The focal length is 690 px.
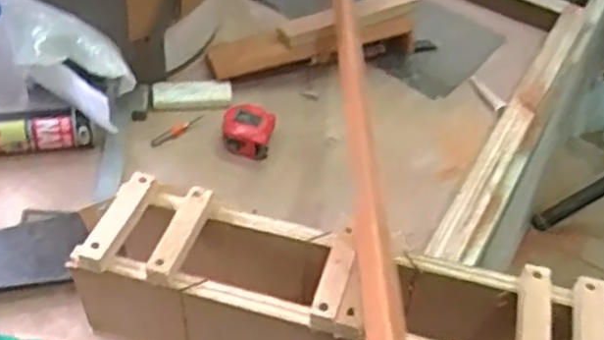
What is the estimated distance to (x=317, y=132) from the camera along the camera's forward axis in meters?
0.891

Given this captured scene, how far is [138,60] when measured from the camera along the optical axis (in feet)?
2.858

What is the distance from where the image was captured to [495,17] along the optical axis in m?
1.095

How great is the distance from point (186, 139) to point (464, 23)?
1.598 feet

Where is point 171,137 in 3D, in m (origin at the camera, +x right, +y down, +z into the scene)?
(-0.164, -0.041, 0.861)

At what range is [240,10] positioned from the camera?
3.478 ft

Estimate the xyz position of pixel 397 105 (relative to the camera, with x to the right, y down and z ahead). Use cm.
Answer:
(13.1, -8.8, 95.4)

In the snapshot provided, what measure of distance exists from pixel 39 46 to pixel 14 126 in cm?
10.1

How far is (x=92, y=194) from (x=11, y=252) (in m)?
0.115

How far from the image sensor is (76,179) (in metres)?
0.810

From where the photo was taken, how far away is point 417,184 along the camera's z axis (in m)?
0.856

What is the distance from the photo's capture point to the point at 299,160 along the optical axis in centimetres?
84.9

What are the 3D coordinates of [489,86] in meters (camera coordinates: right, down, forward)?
(0.267, -0.118, 0.994)

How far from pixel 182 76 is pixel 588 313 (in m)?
0.620

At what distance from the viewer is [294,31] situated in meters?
0.940

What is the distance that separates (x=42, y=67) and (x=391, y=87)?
18.54 inches

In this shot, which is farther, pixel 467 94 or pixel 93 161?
pixel 467 94

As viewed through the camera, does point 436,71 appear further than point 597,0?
No

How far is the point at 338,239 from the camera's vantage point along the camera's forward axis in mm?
584

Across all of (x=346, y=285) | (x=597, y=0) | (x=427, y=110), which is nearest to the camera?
(x=346, y=285)

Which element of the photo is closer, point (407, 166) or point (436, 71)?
point (407, 166)

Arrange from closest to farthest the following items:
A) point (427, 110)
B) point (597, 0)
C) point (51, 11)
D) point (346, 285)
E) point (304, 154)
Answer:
point (346, 285) → point (51, 11) → point (304, 154) → point (427, 110) → point (597, 0)

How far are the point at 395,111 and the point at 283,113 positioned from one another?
153 millimetres
